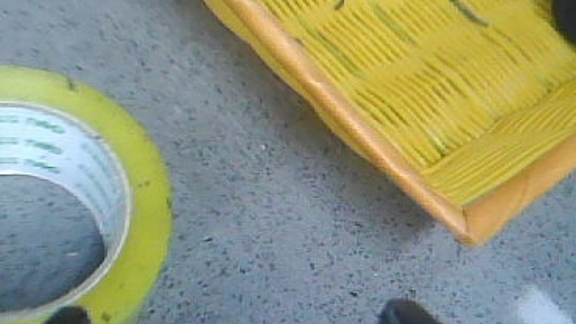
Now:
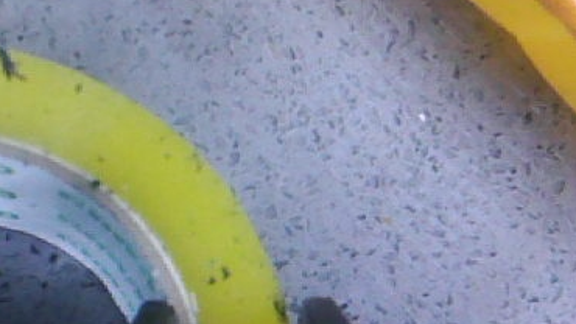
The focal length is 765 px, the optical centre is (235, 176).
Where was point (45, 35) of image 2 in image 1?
hidden
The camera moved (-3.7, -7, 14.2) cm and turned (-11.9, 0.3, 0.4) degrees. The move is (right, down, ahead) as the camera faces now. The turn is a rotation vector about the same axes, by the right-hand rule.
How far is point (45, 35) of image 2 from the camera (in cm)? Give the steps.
Same point in image 1: hidden, so can't triangulate
Estimated depth ≈ 17.7 cm
